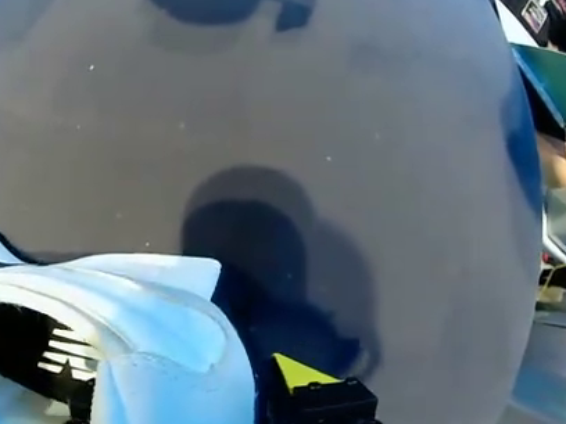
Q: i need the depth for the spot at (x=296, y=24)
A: 18.4 cm
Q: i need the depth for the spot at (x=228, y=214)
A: 15.2 cm
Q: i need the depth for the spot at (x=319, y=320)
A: 15.1 cm
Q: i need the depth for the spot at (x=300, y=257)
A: 15.5 cm
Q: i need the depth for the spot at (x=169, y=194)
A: 14.8 cm
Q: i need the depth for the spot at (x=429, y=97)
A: 19.3 cm
